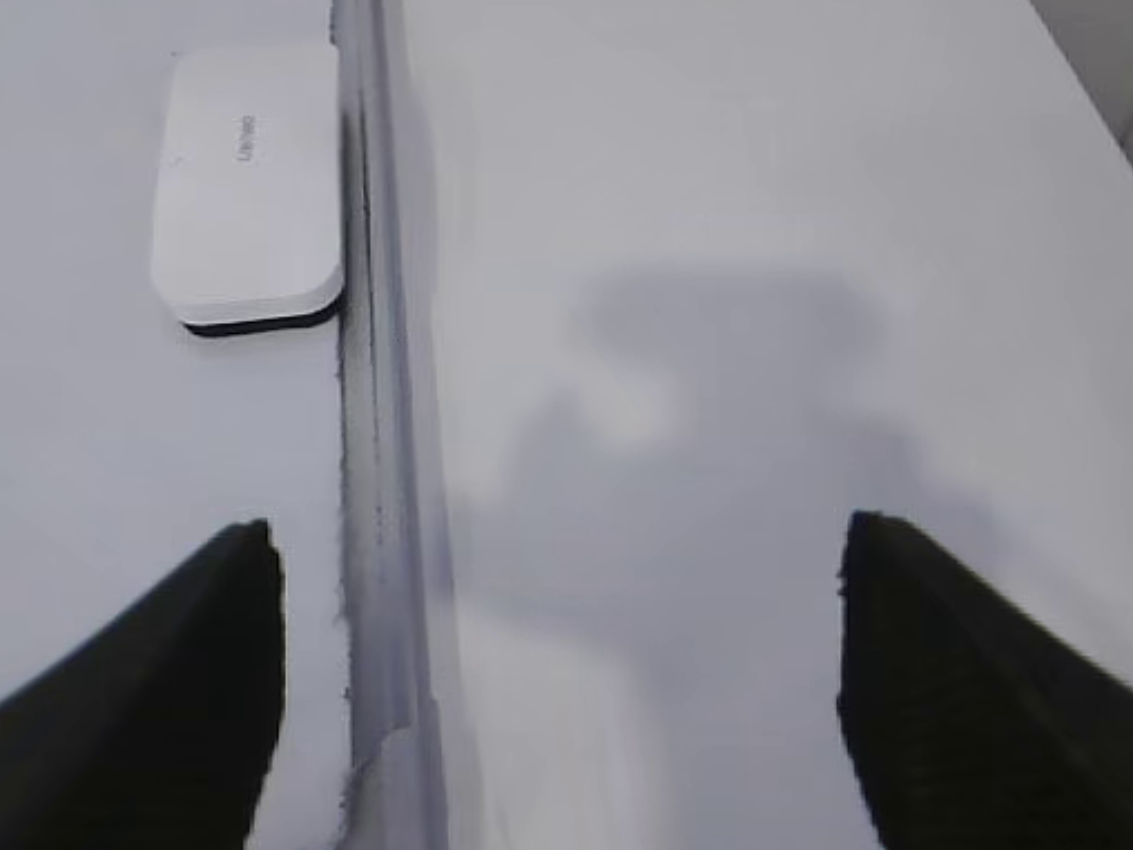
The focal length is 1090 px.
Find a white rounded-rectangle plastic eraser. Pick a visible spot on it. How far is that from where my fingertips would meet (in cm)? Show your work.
Where the fingertips would meet: at (559, 587), depth: about 12.1 cm
White rounded-rectangle plastic eraser: at (248, 170), depth: about 37.8 cm
Ahead = object depth - fingertip depth = 37.8 - 12.1 = 25.7 cm
Right of the fingertips: about -10.9 cm
Down from the fingertips: about -9.0 cm
Distance = sqrt(ahead^2 + right^2 + down^2) = sqrt(25.7^2 + (-10.9)^2 + (-9.0)^2) = 29.3 cm
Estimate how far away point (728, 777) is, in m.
0.29
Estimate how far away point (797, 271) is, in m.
0.40
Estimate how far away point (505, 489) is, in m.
0.35
